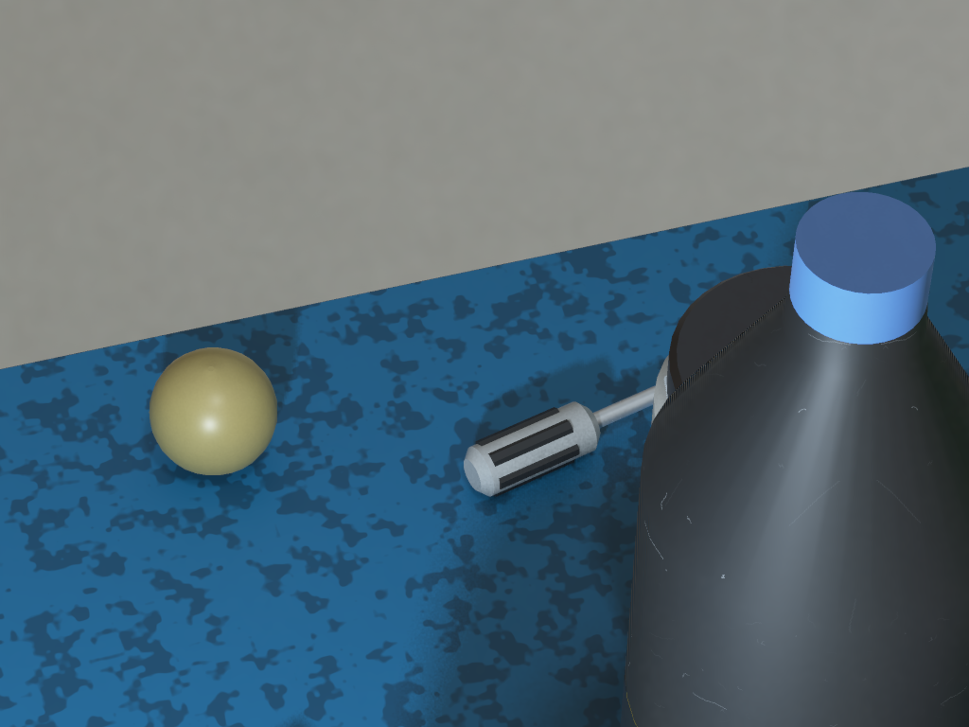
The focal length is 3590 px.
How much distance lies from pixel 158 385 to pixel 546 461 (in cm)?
12.2

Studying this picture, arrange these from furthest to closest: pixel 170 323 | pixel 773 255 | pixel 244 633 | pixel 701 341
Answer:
pixel 170 323 → pixel 773 255 → pixel 244 633 → pixel 701 341

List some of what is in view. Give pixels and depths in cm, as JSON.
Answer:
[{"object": "ball", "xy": [213, 411], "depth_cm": 109.6}]

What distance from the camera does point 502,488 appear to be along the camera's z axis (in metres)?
1.113

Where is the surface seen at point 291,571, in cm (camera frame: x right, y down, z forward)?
(-5.9, 6.4, 110.0)

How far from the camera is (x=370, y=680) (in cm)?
107.3

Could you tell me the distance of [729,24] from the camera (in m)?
2.471

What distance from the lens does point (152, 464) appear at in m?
1.127

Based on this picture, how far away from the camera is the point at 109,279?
2301 mm

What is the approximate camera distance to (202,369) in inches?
43.33

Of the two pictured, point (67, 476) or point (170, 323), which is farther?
point (170, 323)

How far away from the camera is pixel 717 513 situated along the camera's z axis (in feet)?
2.620

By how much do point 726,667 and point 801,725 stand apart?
0.90 inches

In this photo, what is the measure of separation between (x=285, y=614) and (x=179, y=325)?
1.200 meters

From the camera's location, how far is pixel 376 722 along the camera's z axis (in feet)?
3.485

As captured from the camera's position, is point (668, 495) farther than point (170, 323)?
No

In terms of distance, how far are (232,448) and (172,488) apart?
31mm

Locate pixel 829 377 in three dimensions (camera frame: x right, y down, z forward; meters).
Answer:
(0.075, 0.003, 0.776)
